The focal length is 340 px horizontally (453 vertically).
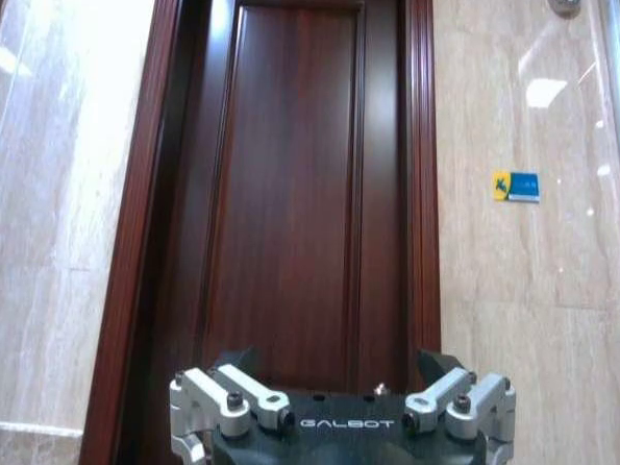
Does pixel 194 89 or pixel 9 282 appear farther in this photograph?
pixel 194 89

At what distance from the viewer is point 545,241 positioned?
833 mm

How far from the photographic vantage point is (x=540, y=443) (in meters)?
0.729

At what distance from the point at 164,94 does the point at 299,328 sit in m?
0.626

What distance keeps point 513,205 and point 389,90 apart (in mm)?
443

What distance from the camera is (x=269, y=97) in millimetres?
1076

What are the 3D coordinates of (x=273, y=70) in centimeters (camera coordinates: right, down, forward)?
(-11.5, -39.0, 109.8)

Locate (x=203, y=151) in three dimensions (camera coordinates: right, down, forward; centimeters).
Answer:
(-32.0, -18.4, 104.0)

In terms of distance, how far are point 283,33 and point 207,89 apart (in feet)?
0.933

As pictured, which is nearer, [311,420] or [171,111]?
[311,420]

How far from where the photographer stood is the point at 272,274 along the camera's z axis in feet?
3.109

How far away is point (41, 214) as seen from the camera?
920 mm

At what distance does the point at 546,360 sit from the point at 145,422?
988mm

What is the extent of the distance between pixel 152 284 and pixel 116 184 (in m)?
0.233

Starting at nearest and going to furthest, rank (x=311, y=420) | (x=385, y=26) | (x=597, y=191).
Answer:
(x=311, y=420) → (x=597, y=191) → (x=385, y=26)

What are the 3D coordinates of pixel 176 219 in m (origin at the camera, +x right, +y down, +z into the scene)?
(-0.384, -0.029, 0.990)

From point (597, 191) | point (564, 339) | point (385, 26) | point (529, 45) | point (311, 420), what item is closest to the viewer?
point (311, 420)

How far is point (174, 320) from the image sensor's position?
922mm

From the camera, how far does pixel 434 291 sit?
806 mm

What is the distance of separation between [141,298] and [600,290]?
1.132 metres

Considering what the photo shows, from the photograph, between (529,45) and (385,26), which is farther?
(385,26)

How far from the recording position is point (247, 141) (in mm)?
1045

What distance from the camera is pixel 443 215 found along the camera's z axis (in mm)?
866
